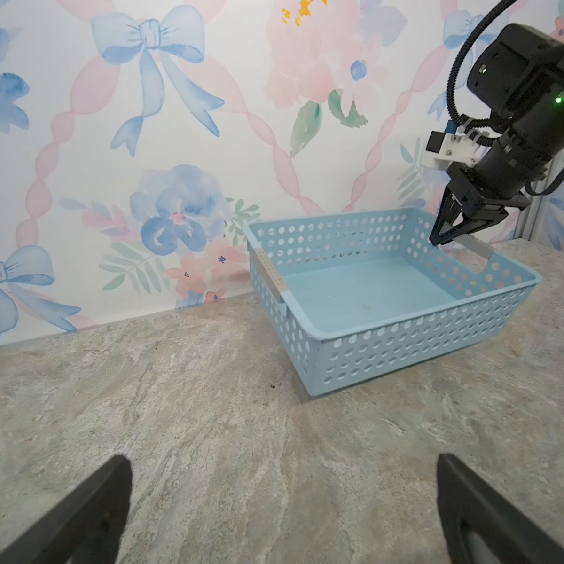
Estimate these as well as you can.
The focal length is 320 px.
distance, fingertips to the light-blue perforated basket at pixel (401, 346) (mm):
264
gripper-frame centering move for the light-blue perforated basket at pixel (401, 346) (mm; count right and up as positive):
(121, -114)
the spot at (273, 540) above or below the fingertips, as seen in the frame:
below
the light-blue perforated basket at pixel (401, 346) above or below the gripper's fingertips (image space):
above
